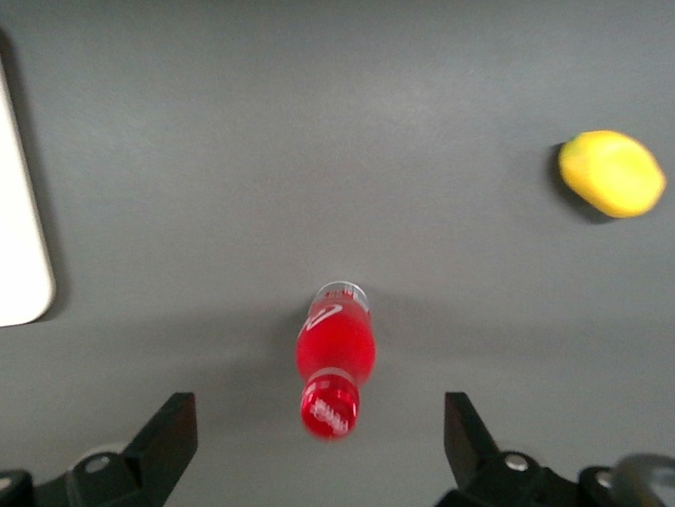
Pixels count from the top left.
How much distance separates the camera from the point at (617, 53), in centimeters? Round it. 34 centimeters.
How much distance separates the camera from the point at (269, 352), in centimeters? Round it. 37 centimeters.
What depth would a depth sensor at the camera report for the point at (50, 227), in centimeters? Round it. 36 centimeters.
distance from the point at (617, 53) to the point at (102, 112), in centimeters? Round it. 43 centimeters.
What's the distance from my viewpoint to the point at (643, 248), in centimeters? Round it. 36 centimeters.
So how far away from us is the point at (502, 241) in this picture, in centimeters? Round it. 36 centimeters.
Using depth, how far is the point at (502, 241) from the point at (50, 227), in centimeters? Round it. 39 centimeters.
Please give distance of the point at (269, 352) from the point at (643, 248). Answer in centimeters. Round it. 34 centimeters.
